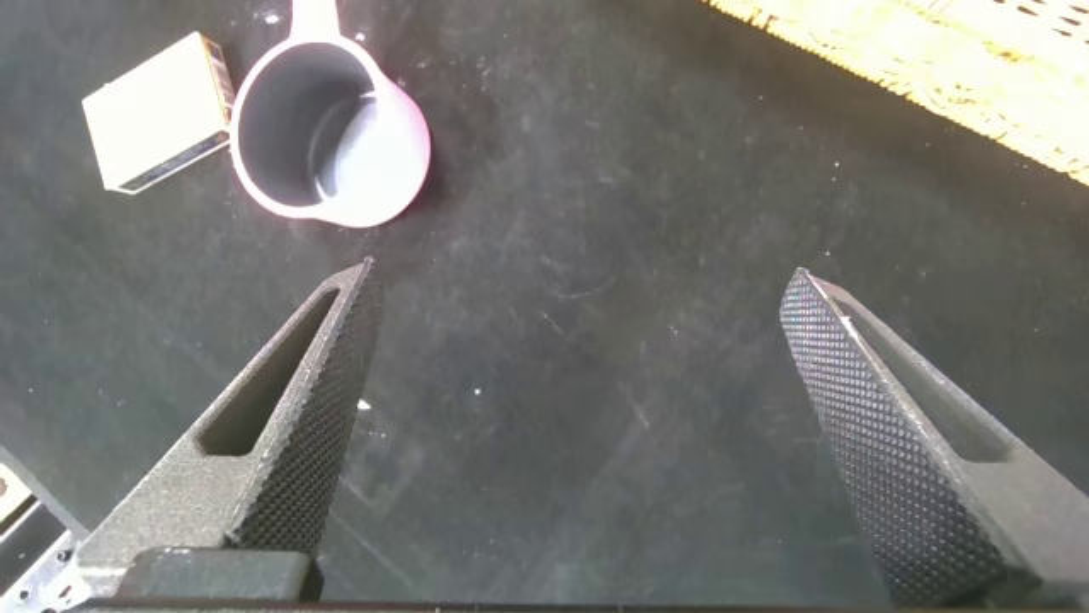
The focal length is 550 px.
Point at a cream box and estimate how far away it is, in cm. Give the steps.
Location: (157, 111)
Endpoints: (136, 68), (187, 164)
Size in pixels = sqrt((187 - 136)^2 + (164 - 68)^2) = 109 px
True size: about 6.6 cm
Distance = focal length * true size / size in pixels = 550 * 6.6 / 109 = 33.3 cm
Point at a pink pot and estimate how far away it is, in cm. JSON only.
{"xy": [332, 137], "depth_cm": 31.9}
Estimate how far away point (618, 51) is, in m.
0.277
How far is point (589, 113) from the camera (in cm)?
28.0
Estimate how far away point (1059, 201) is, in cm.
22.5
